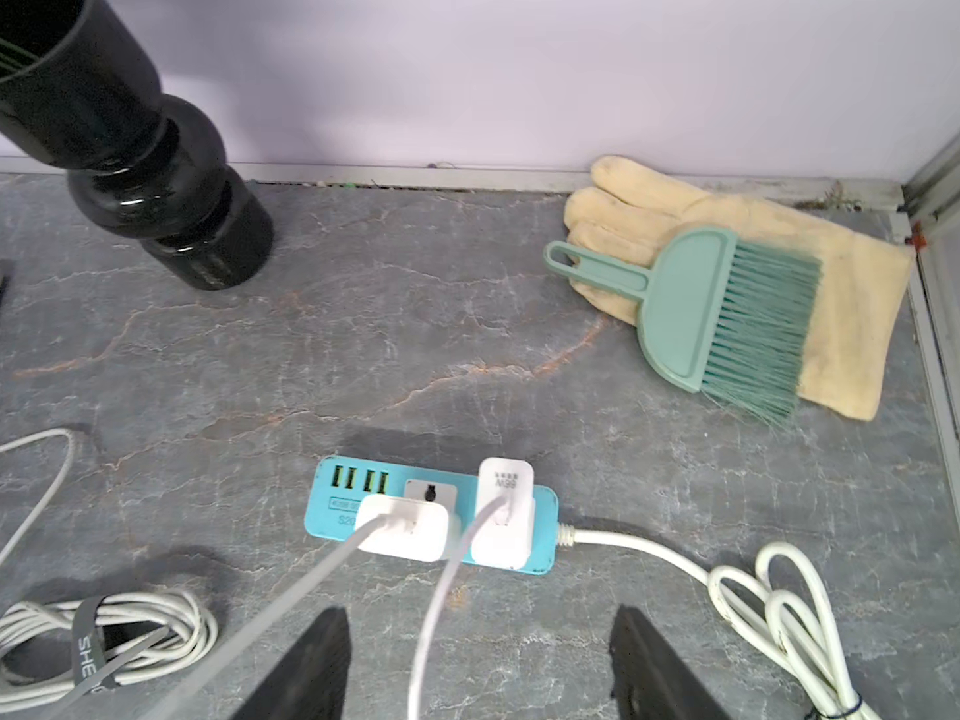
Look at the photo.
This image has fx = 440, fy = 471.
| the black plant pot at column 83, row 108 from gripper fingertips (cm) | 31.2 |
| the blue power strip at column 347, row 479 distance (gripper tips) (cm) | 21.0 |
| TCP approach offset of the plug at column 504, row 539 (cm) | 10.3 |
